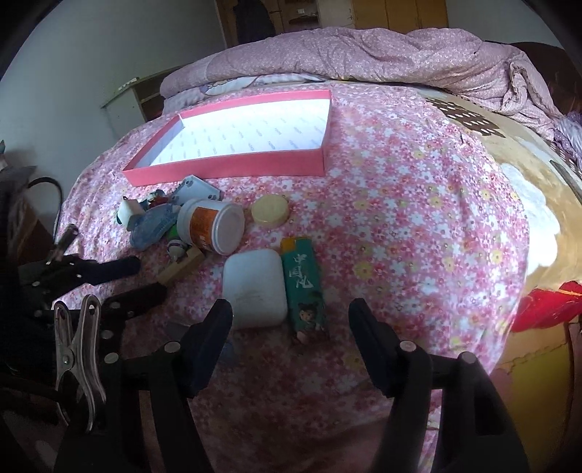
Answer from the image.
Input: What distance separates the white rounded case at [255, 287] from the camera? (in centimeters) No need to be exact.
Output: The white rounded case at [255, 287] sits about 14 cm away.
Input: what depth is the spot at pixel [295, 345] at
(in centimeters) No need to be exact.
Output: Roughly 13 cm.
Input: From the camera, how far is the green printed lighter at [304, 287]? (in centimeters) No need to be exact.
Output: About 14 cm from the camera.
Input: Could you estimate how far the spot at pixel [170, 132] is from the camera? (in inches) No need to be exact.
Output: Roughly 13 in from the viewpoint.
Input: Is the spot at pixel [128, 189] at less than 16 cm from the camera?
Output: Nope
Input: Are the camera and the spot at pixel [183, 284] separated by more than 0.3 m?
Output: Nope
